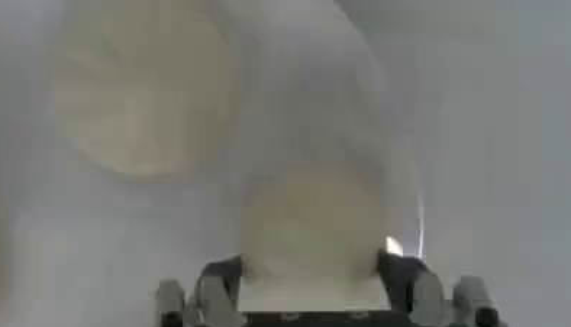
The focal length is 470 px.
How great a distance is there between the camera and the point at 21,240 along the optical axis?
0.213 m

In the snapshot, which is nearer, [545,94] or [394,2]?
[394,2]

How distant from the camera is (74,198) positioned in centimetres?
21.9

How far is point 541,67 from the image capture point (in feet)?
1.018

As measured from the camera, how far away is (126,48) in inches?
8.31

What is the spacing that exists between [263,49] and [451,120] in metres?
0.128

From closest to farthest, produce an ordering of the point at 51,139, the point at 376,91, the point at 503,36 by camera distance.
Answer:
the point at 51,139 → the point at 376,91 → the point at 503,36

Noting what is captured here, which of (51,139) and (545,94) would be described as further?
(545,94)

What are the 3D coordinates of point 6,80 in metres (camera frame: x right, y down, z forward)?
(-0.120, -0.036, 0.202)

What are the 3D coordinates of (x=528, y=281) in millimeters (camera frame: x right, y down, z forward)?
(165, 80, 319)

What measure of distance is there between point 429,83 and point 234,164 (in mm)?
127

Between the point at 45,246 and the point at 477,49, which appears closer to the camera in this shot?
the point at 45,246

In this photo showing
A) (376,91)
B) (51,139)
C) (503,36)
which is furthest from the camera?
(503,36)

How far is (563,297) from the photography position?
332 mm

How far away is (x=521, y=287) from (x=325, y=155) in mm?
179

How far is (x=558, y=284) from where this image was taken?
329 mm

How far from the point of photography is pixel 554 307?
330 millimetres

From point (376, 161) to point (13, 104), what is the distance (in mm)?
176

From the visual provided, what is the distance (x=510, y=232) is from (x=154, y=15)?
0.255m

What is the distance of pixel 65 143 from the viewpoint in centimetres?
21.5

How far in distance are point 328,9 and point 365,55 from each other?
1.22 inches

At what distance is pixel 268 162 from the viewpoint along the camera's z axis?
0.240m

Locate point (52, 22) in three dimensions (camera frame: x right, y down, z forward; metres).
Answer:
(-0.100, -0.061, 0.201)
